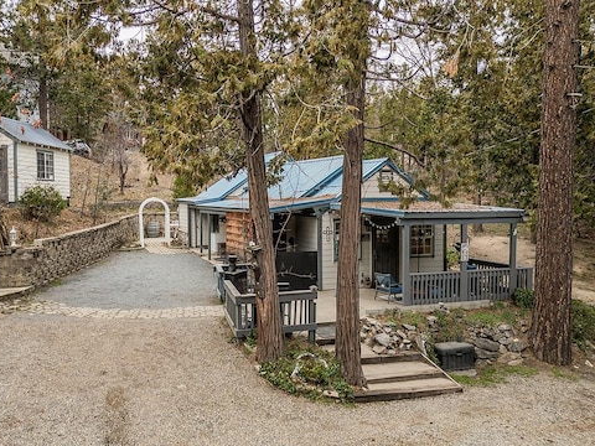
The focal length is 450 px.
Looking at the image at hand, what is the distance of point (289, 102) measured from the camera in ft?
21.4

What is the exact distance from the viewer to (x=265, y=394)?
6.67 m

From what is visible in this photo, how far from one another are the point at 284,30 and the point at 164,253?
14925 mm

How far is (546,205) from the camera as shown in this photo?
9.78 metres

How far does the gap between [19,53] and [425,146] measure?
2747 centimetres

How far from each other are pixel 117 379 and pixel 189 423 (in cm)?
168

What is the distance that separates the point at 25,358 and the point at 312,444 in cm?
498

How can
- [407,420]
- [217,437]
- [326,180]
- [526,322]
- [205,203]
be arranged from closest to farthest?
[217,437], [407,420], [526,322], [326,180], [205,203]

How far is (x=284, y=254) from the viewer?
12.5 m

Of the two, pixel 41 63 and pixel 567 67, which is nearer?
pixel 567 67

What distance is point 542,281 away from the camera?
986cm

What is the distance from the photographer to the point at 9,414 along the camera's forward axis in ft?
17.8

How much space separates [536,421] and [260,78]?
6340 millimetres

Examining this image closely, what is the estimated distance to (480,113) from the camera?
18.8 meters

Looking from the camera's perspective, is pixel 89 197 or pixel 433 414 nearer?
pixel 433 414

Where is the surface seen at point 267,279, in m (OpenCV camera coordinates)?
(-0.52, 0.94, 7.39)

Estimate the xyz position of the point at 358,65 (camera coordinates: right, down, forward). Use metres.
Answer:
(0.83, -2.18, 6.25)

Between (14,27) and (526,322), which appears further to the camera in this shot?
(14,27)

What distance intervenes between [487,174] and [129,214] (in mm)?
19573

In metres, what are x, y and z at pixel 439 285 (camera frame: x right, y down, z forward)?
(3.50, 1.56, 11.49)

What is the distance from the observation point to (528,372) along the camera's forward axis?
367 inches

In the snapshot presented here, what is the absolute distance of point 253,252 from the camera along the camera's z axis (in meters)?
7.33

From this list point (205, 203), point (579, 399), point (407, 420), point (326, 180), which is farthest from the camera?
point (205, 203)
